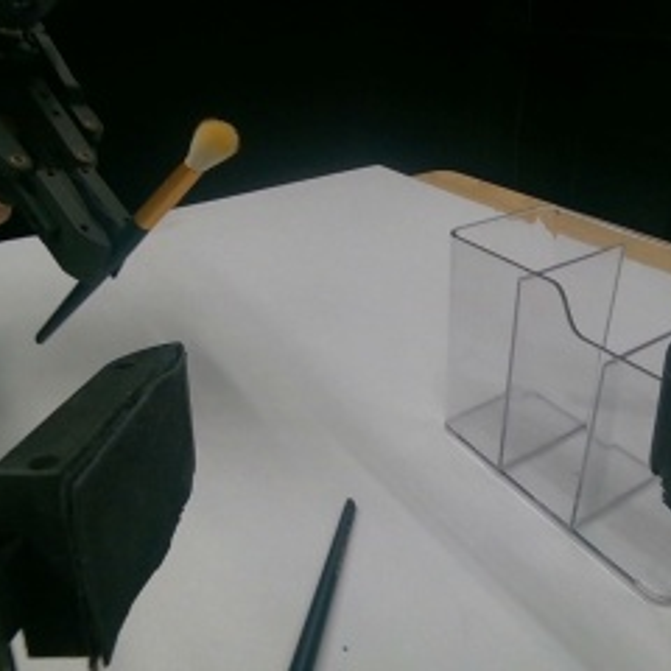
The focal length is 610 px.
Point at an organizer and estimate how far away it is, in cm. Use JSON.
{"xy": [585, 286], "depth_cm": 24.8}
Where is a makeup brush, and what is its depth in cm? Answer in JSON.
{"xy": [213, 138], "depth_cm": 18.6}
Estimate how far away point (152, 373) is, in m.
0.083
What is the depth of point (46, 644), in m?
0.064
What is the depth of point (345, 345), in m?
0.372
